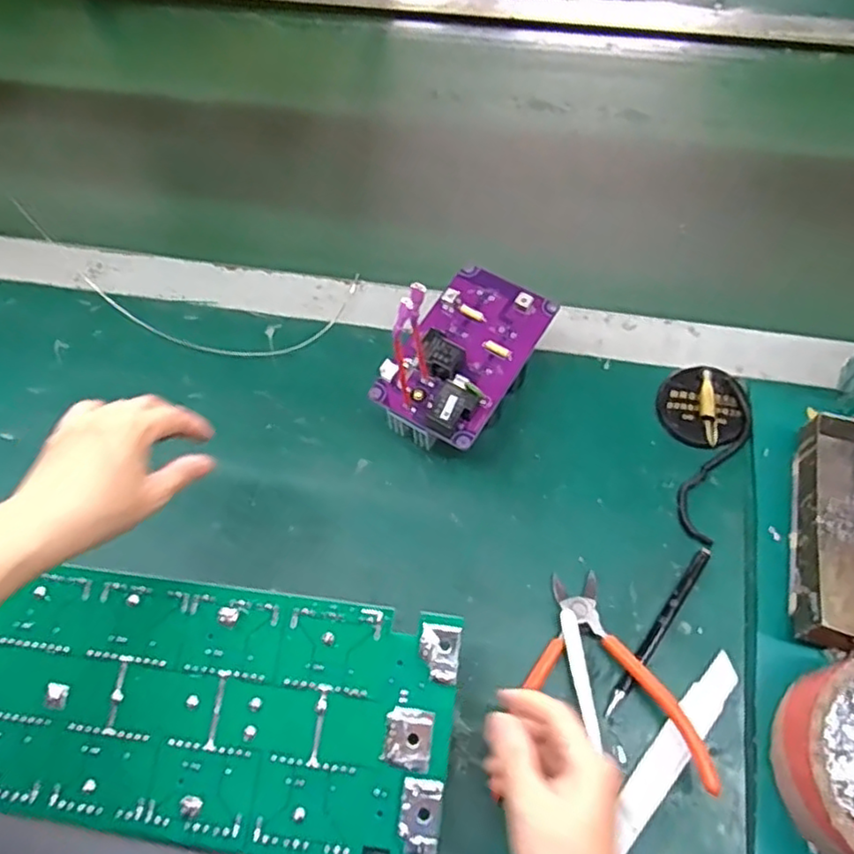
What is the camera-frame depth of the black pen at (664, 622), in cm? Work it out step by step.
Opposite edges: (708, 548), (604, 717)
Physical size across the line of sight ≈ 13.6 cm
Size in pixels = √((708 − 604)² + (717 − 548)²) = 198 px
Focal length ≈ 660 px
Depth = focal length × physical size ÷ size in pixels = 660 × 13.6 ÷ 198 = 45.3 cm
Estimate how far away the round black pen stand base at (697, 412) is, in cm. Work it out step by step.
Opposite edges: (655, 407), (749, 407)
Physical size across the line of sight ≈ 7.5 cm
Size in pixels = 749 − 655 = 94 px
Depth = focal length × physical size ÷ size in pixels = 660 × 7.5 ÷ 94 = 52.7 cm
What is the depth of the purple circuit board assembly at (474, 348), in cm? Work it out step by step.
Opposite edges: (495, 274), (412, 440)
Physical size across the line of sight ≈ 14.3 cm
Size in pixels = √((495 − 412)² + (440 − 274)²) = 186 px
Depth = focal length × physical size ÷ size in pixels = 660 × 14.3 ÷ 186 = 50.7 cm
